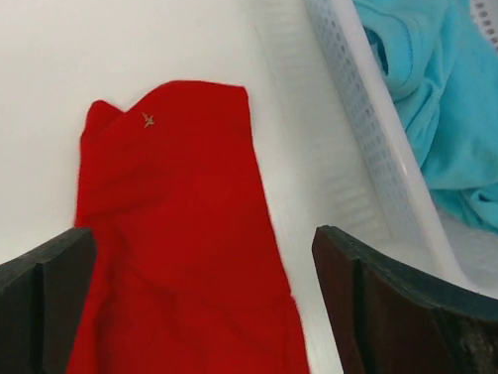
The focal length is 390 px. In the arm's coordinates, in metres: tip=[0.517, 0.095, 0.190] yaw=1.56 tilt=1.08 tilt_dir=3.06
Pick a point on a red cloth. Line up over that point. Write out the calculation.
Red cloth: pixel (191, 334)
Going straight down, the gripper lands at: (188, 252)
Gap right in the image ≈ 0.003 m
Gap up in the image ≈ -0.063 m
Image right, in the arm's axes = (cos(yaw), sin(yaw)) = (cos(1.56), sin(1.56)) = (0.011, 1.000)
Image up, in the arm's axes = (-sin(yaw), cos(yaw)) = (-1.000, 0.011)
Move = gap right × image right + gap up × image up = 0.003 × (0.011, 1.000) + (-0.063) × (-1.000, 0.011) = (0.063, 0.002) m
New position = tip + move = (0.517, 0.095) + (0.063, 0.002) = (0.580, 0.097) m
Length of the move = √(0.063² + 0.002²) = 0.063 m
Lined up already (within 0.02 m)? 0.063 ≥ 0.02, so no
